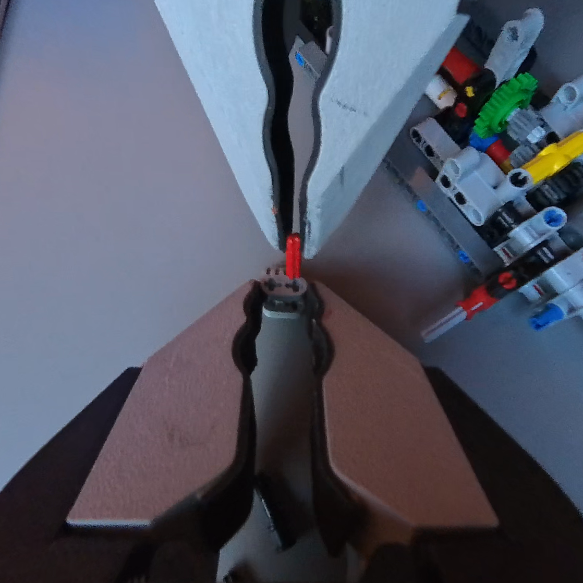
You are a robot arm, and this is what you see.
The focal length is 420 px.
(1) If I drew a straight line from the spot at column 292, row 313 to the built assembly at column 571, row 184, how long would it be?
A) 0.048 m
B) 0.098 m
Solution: B)
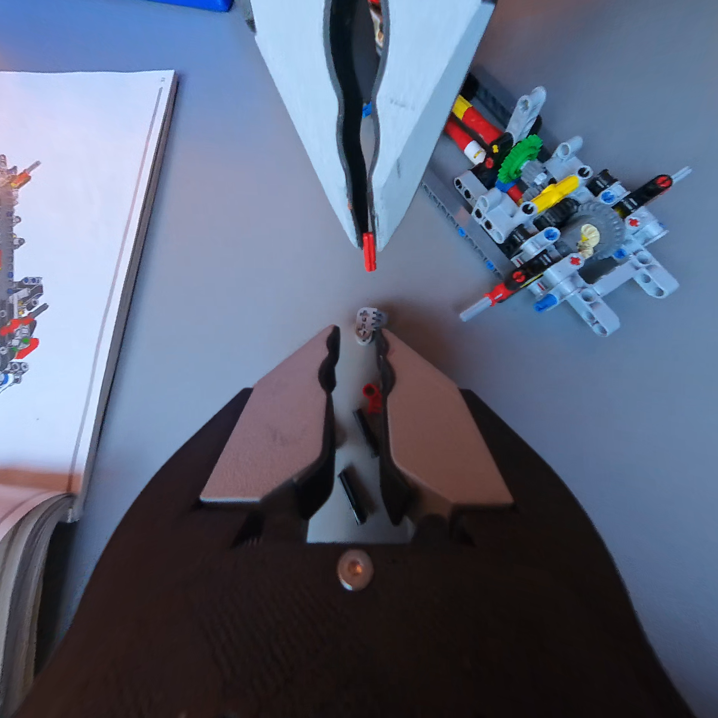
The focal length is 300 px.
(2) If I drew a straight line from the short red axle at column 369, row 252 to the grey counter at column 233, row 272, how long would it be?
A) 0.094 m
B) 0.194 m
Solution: A)
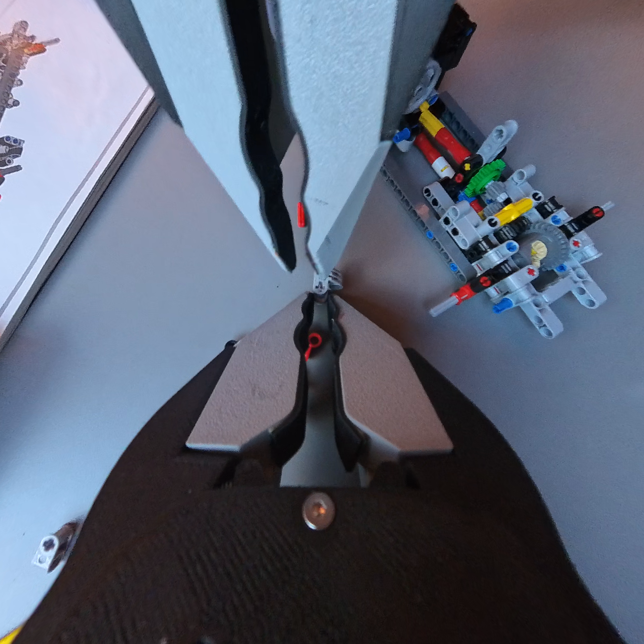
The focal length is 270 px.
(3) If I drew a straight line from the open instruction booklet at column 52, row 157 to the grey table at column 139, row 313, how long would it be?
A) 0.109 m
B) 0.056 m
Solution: A)
